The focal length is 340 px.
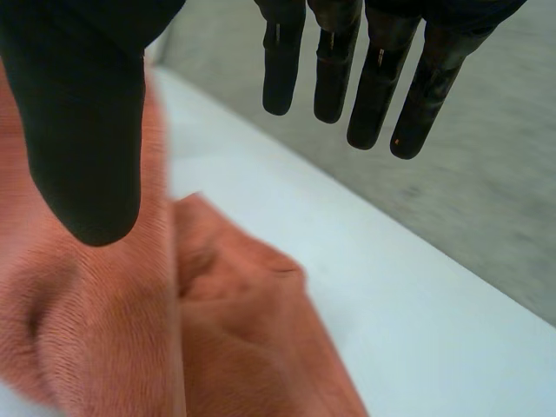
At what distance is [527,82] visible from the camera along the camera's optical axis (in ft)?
1.862

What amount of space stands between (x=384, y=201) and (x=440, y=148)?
0.152 metres

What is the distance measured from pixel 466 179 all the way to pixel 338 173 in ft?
0.842

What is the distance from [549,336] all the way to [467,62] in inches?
19.26

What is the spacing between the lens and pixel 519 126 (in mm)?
584

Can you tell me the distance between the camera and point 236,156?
0.643 meters

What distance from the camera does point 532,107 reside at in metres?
0.571

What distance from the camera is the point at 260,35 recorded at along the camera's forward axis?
80.6 cm

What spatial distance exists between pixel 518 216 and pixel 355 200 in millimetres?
293

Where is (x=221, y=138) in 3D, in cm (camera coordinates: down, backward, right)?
(-13.5, -69.0, -10.7)

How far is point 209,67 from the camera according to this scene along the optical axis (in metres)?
0.900

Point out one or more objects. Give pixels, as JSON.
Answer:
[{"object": "towel", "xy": [226, 330]}]

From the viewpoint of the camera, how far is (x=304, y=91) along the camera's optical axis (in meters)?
0.776

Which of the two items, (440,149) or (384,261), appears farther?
(440,149)

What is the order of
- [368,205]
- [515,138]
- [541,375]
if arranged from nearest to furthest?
[541,375] < [515,138] < [368,205]

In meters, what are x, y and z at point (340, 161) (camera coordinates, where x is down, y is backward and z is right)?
(-0.099, -0.764, 0.147)

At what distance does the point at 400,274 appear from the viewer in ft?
1.735

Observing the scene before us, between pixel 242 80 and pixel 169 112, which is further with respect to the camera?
pixel 242 80
